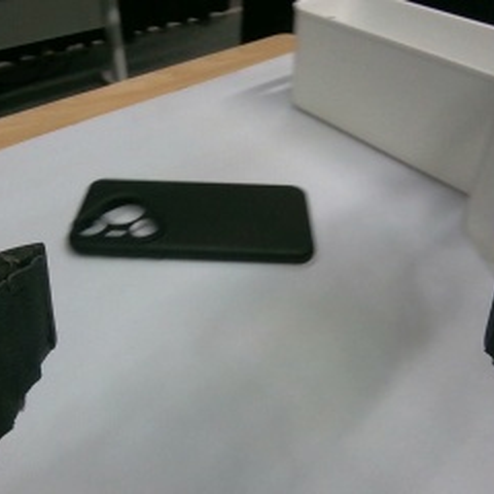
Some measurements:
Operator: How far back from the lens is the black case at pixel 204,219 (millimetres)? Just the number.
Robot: 310
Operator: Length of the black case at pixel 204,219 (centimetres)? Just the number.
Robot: 16.0
